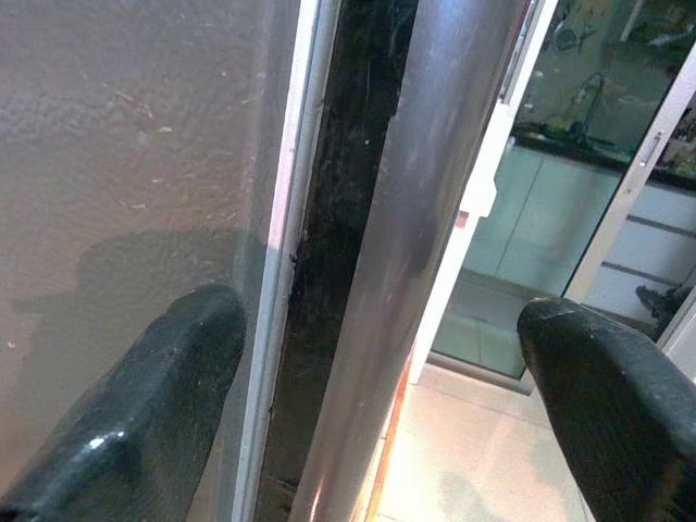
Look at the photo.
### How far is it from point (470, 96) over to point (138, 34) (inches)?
2.6 inches.

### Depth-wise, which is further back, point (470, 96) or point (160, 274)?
Point (160, 274).

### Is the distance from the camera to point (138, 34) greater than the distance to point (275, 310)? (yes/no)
No.

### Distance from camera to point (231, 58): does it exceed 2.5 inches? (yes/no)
Yes.

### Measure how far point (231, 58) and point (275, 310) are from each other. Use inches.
2.2 inches.

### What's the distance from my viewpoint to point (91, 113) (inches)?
3.8 inches.

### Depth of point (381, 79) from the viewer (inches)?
3.3 inches.

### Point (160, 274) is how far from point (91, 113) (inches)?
1.6 inches.

